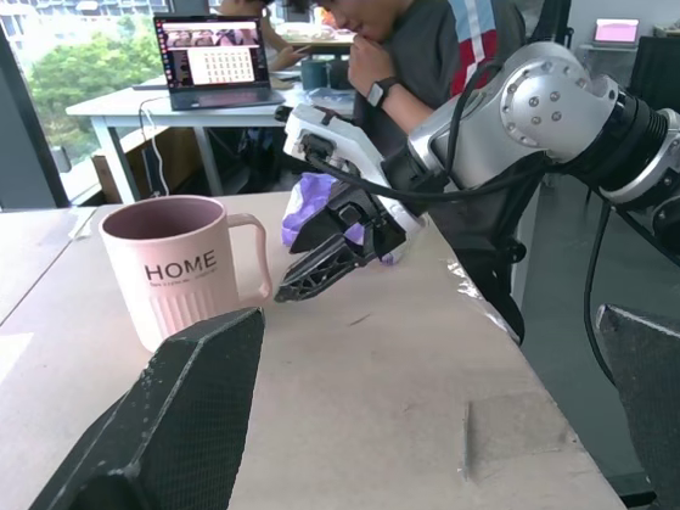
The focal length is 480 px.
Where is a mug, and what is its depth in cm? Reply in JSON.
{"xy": [183, 274], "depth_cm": 31.8}
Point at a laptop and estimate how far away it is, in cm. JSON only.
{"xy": [219, 55], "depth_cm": 111.6}
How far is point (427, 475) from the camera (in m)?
0.26
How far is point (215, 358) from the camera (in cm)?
7.5
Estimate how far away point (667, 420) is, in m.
0.08
